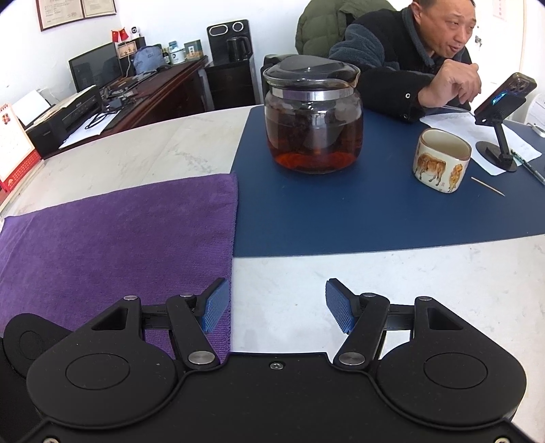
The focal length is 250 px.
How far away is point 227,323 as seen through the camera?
7.98 inches

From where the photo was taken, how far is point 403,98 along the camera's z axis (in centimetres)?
38.6

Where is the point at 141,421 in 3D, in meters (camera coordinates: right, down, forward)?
(-0.026, 0.038, 0.032)

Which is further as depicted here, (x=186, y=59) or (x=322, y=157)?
(x=186, y=59)

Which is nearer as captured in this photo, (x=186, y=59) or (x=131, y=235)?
(x=131, y=235)

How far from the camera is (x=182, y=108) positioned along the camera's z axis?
149.0cm

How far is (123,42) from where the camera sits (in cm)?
135.6

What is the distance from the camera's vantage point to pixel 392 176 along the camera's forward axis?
0.312 meters

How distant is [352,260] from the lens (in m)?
0.234

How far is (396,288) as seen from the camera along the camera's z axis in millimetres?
207

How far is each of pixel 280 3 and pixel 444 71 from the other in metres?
1.652

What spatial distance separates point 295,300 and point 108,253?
0.788 ft

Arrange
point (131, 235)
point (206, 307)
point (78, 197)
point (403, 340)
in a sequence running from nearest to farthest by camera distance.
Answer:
point (206, 307) < point (403, 340) < point (131, 235) < point (78, 197)

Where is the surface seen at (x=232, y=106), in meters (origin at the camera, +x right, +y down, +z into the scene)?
(-0.315, -0.832, 1.679)

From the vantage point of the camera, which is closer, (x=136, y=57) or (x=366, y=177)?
(x=366, y=177)

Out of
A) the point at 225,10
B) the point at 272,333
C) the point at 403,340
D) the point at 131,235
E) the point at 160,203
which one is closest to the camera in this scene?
the point at 403,340

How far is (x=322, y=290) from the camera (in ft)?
0.712

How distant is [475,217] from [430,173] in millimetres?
82

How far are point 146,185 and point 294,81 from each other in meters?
0.271

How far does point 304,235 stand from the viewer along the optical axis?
26.2cm

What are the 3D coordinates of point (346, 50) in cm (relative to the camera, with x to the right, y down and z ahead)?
(18.1, -44.1, 52.8)

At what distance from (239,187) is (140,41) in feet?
6.731

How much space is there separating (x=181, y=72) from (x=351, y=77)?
1362 millimetres
